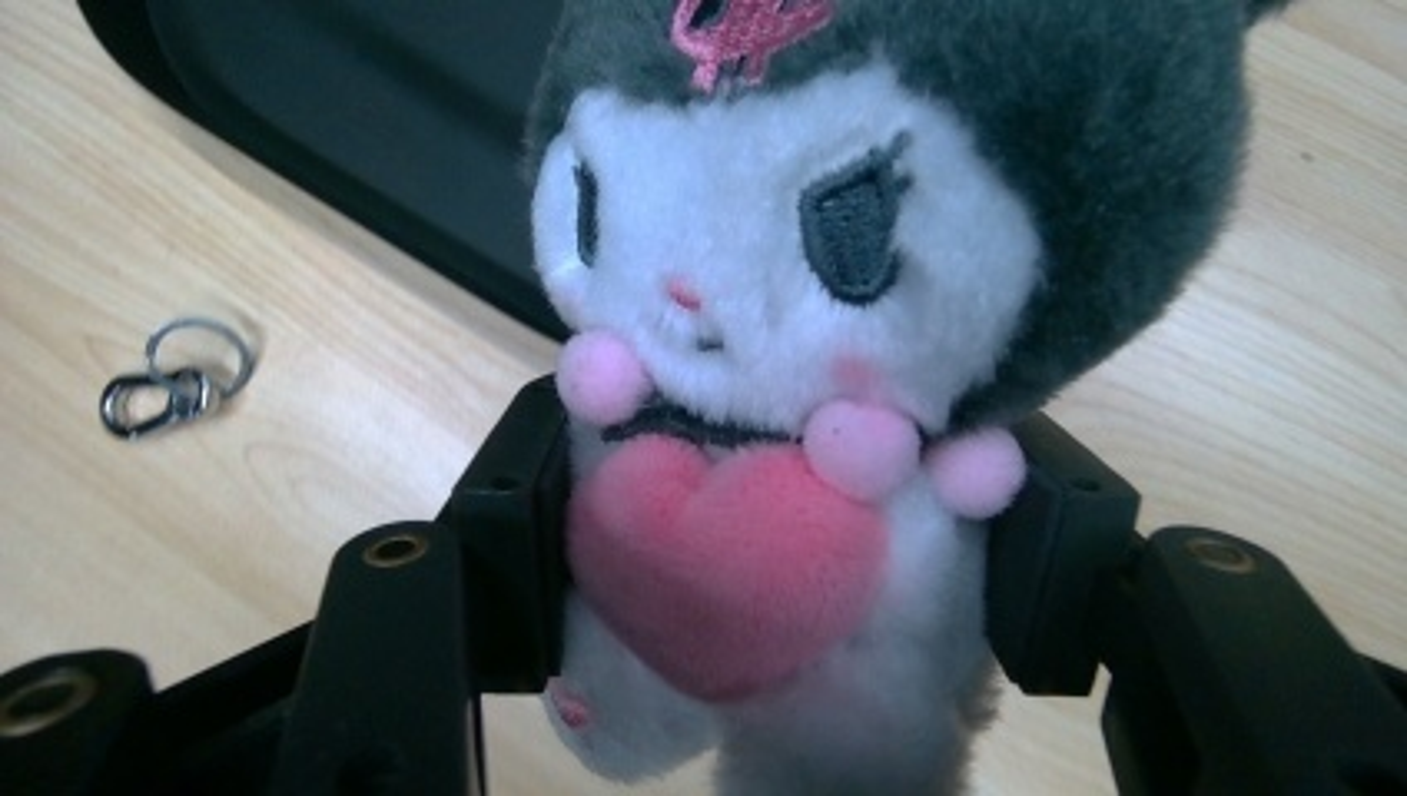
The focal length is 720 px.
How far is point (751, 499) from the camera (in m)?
0.073
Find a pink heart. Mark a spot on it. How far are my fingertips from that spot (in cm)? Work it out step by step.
Where the fingertips would meet: pixel (759, 439), depth ≈ 11.2 cm
Pink heart: pixel (725, 552), depth ≈ 7.3 cm
Ahead = object depth - fingertip depth = 7.3 - 11.2 = -3.9 cm
Right of the fingertips ≈ -0.7 cm
Down from the fingertips ≈ 0.9 cm
Total distance = sqrt(ahead^2 + right^2 + down^2) = sqrt((-3.9)^2 + (-0.7)^2 + 0.9^2) = 4.1 cm
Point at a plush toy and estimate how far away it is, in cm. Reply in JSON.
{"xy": [881, 200], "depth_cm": 6.2}
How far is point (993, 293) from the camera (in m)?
0.062
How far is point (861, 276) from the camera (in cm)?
6.5
